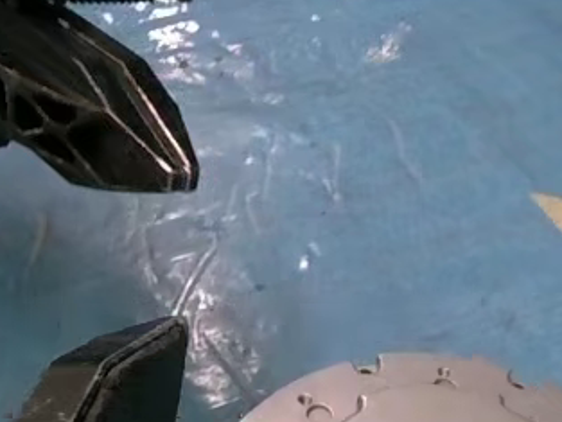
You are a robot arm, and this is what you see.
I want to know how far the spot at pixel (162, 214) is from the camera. ~27.9 cm
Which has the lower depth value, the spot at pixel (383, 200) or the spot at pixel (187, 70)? The spot at pixel (383, 200)
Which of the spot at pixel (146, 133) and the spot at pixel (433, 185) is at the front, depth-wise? The spot at pixel (146, 133)
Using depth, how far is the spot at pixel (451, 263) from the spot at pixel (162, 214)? ~11.2 cm
